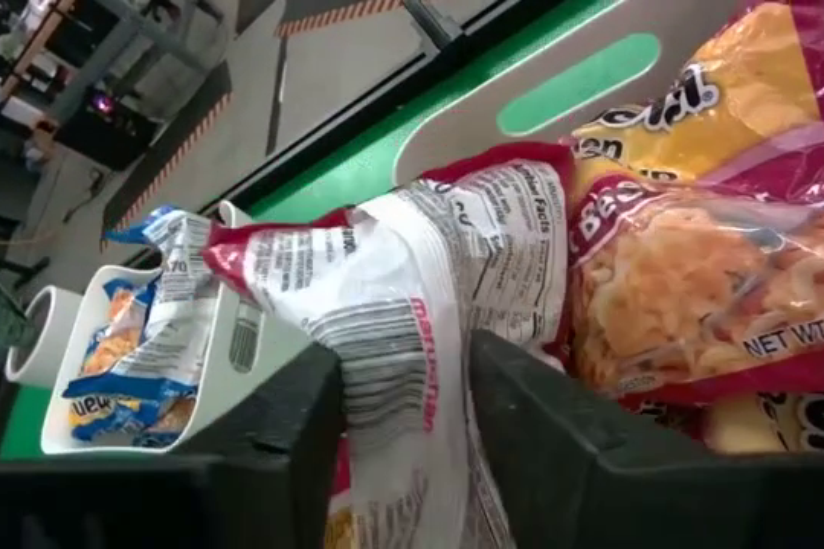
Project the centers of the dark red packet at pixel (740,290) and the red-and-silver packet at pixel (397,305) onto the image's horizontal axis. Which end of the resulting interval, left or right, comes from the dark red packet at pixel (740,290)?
right

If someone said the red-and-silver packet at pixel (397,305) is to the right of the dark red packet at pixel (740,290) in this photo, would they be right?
no

